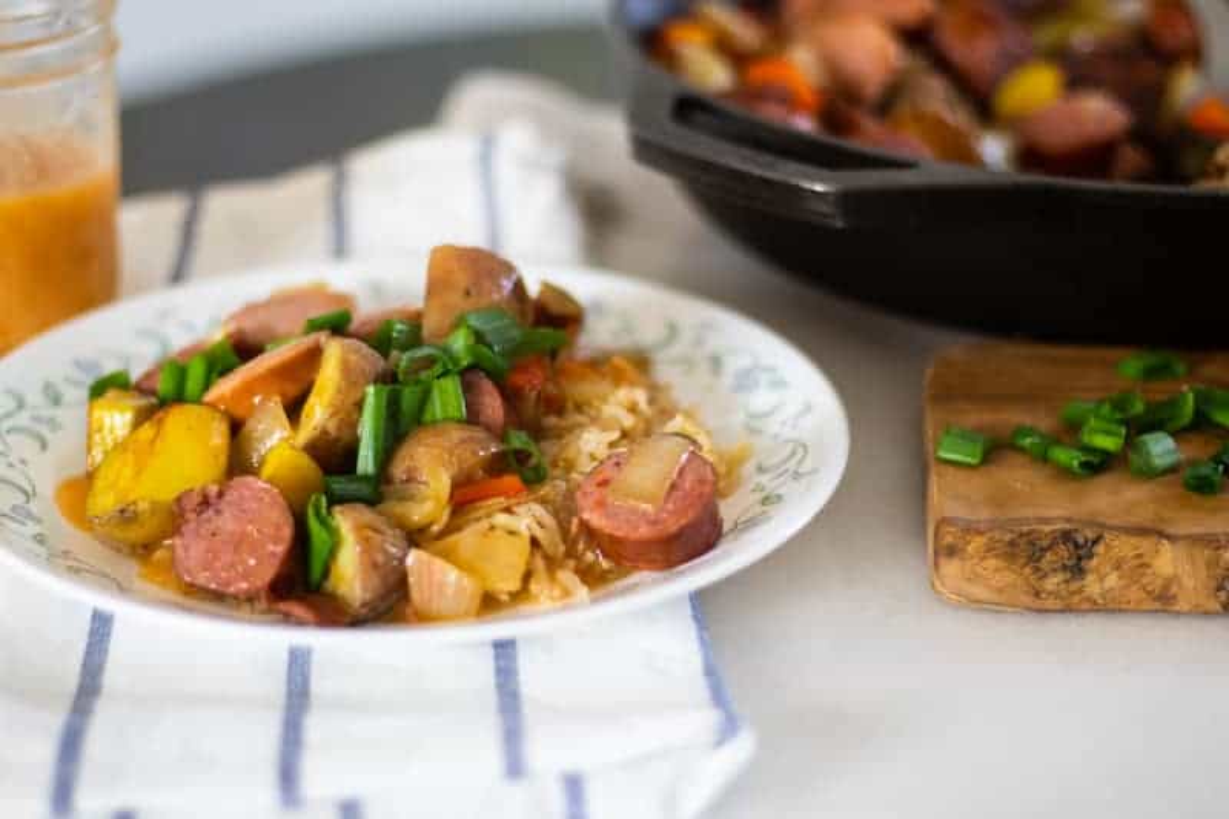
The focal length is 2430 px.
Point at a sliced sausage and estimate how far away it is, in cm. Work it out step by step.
Position in the image: (656, 524)
Opposite edges: (581, 517), (719, 515)
Size in pixels = √((719 - 581)² + (517 - 515)²) = 138 px
Real size ≈ 3.8 cm
Distance from the camera = focal length · real size / size in pixels = 2430 · 3.8 / 138 = 66.9 cm
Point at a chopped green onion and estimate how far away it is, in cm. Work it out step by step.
Position in the image: (320, 540)
Opposite edges: (317, 590), (320, 494)
Size in pixels = √((320 - 317)² + (590 - 494)²) = 96 px
Real size ≈ 2.6 cm
Distance from the camera = focal length · real size / size in pixels = 2430 · 2.6 / 96 = 65.8 cm
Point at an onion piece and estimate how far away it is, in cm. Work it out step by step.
Position in the image: (650, 470)
Opposite edges: (621, 501), (681, 435)
Size in pixels = √((681 - 621)² + (501 - 435)²) = 89 px
Real size ≈ 2.5 cm
Distance from the camera = focal length · real size / size in pixels = 2430 · 2.5 / 89 = 68.3 cm
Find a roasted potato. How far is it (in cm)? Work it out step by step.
Position in the image: (157, 474)
Opposite edges: (97, 532), (220, 412)
Size in pixels = √((220 - 97)² + (532 - 412)²) = 172 px
Real size ≈ 4.8 cm
Distance from the camera = focal length · real size / size in pixels = 2430 · 4.8 / 172 = 67.8 cm
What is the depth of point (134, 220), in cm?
94.7
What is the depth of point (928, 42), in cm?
92.8
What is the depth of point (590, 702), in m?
0.635
